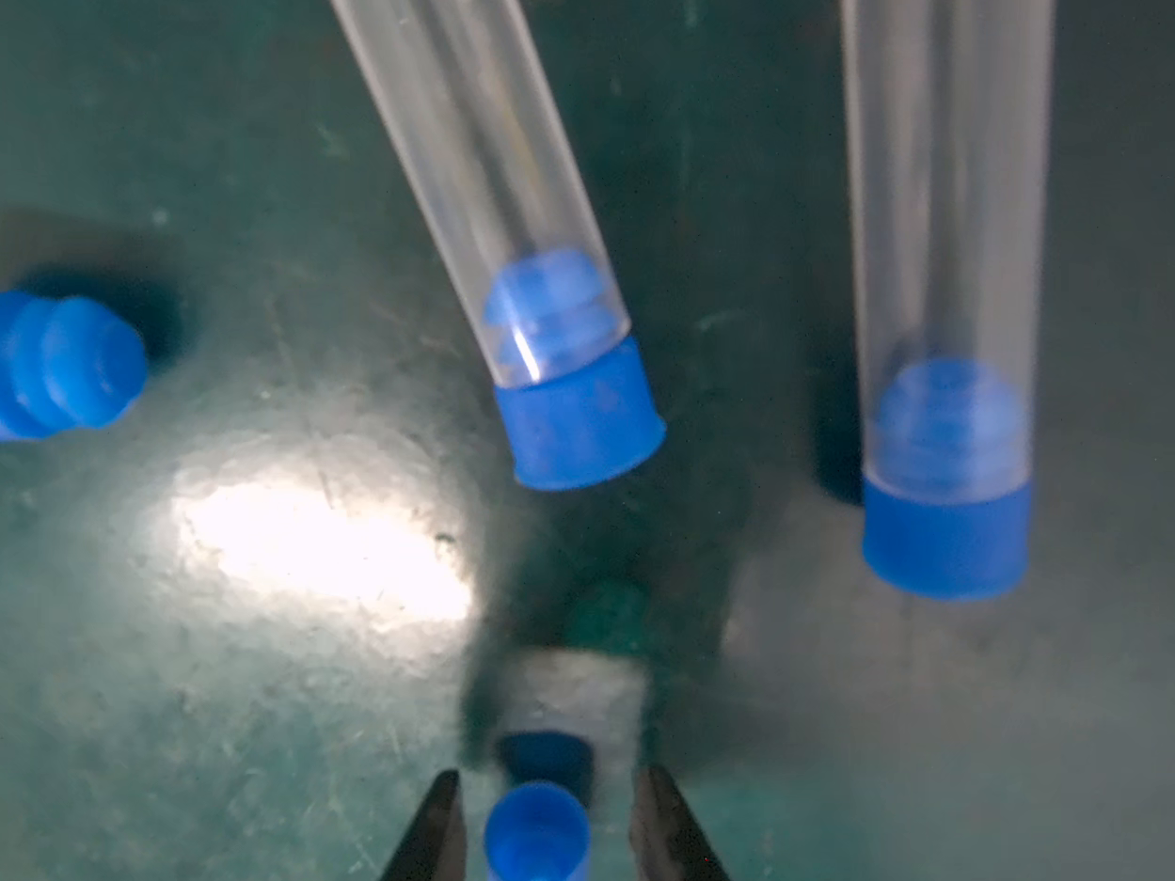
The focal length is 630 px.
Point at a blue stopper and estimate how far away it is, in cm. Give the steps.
Position in the image: (534, 838)
Endpoints: (488, 865), (588, 865)
Size in pixels = 588 - 488 = 100 px
Actual size ≈ 1.4 cm
Depth = focal length × actual size / size in pixels = 630 × 1.4 / 100 = 8.8 cm
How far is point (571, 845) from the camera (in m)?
0.091
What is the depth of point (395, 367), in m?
0.077
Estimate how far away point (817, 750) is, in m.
0.093
